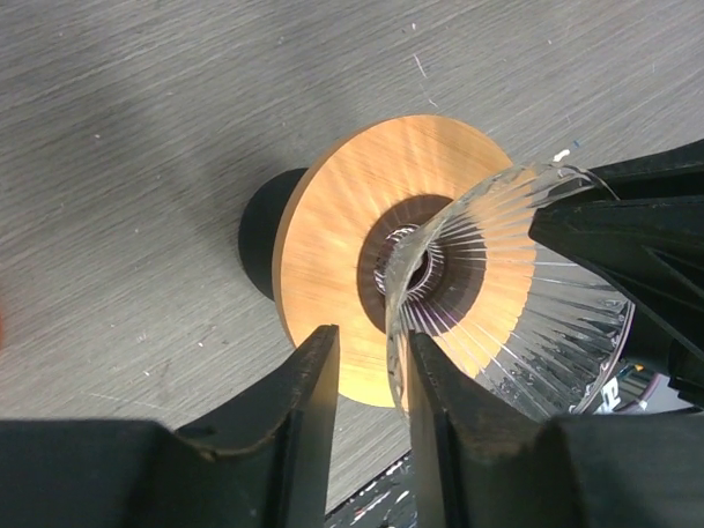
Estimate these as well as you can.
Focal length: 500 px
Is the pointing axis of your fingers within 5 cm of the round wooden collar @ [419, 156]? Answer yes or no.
yes
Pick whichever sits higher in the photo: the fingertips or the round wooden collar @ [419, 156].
the round wooden collar @ [419, 156]
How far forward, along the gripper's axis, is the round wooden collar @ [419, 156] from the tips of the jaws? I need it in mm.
76
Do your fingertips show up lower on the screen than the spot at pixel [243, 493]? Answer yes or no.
no
